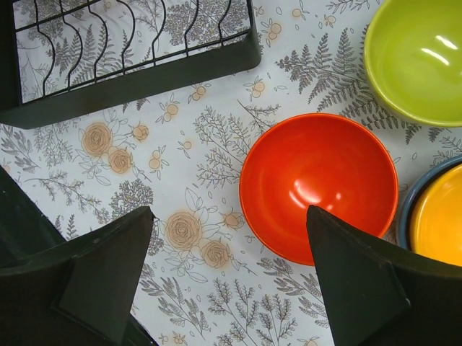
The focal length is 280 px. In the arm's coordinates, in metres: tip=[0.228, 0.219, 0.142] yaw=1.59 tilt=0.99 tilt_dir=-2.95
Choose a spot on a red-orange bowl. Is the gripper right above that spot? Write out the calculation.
Red-orange bowl: pixel (318, 158)
Spot straight below the gripper: (254, 209)
Error right in the image ≈ 0.051 m
Error up in the image ≈ 0.041 m
Image right, in the arm's axes = (cos(yaw), sin(yaw)) = (cos(1.59), sin(1.59)) = (-0.019, 1.000)
Image up, in the arm's axes = (-sin(yaw), cos(yaw)) = (-1.000, -0.019)
Move = error right × image right + error up × image up = 0.051 × (-0.019, 1.000) + 0.041 × (-1.000, -0.019) = (-0.042, 0.050) m
New position = tip + move = (0.228, 0.219) + (-0.042, 0.050) = (0.186, 0.269) m
Length of the move = √((-0.042)² + 0.050²) = 0.065 m
Lined up (within 0.02 m)? 0.065 ≥ 0.02, so no
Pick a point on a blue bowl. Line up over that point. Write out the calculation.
Blue bowl: pixel (426, 180)
Spot straight below the gripper: (254, 209)
Error right in the image ≈ 0.123 m
Error up in the image ≈ 0.021 m
Image right, in the arm's axes = (cos(yaw), sin(yaw)) = (cos(1.59), sin(1.59)) = (-0.019, 1.000)
Image up, in the arm's axes = (-sin(yaw), cos(yaw)) = (-1.000, -0.019)
Move = error right × image right + error up × image up = 0.123 × (-0.019, 1.000) + 0.021 × (-1.000, -0.019) = (-0.023, 0.123) m
New position = tip + move = (0.228, 0.219) + (-0.023, 0.123) = (0.205, 0.342) m
Length of the move = √((-0.023)² + 0.123²) = 0.125 m
Lined up to begin with (within 0.02 m)? 0.125 ≥ 0.02, so no
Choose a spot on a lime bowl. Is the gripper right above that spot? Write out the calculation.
Lime bowl: pixel (413, 45)
Spot straight below the gripper: (254, 209)
Error right in the image ≈ 0.124 m
Error up in the image ≈ 0.129 m
Image right, in the arm's axes = (cos(yaw), sin(yaw)) = (cos(1.59), sin(1.59)) = (-0.019, 1.000)
Image up, in the arm's axes = (-sin(yaw), cos(yaw)) = (-1.000, -0.019)
Move = error right × image right + error up × image up = 0.124 × (-0.019, 1.000) + 0.129 × (-1.000, -0.019) = (-0.131, 0.122) m
New position = tip + move = (0.228, 0.219) + (-0.131, 0.122) = (0.097, 0.341) m
Length of the move = √((-0.131)² + 0.122²) = 0.179 m
Lined up (within 0.02 m)? 0.179 ≥ 0.02, so no
